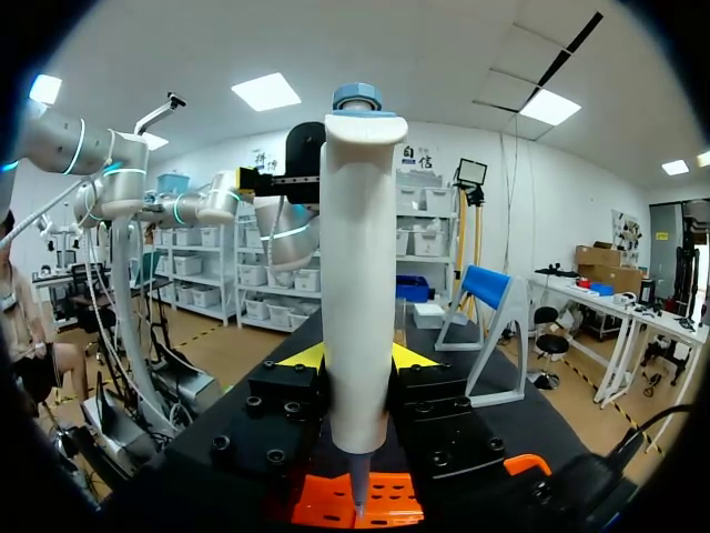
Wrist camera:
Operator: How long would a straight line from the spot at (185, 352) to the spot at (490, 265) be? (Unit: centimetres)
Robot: Around 346.3 centimetres, point to point.
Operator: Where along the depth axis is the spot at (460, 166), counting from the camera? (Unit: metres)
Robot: I'd say 1.739 metres.
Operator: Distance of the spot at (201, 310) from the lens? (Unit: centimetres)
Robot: It's roughly 255.5 centimetres from the lens.
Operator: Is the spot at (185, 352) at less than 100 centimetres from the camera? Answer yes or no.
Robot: No
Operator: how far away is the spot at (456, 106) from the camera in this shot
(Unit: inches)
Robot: Roughly 79.7 inches.
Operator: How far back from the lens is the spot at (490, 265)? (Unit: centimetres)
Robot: 252.0 centimetres, roughly.
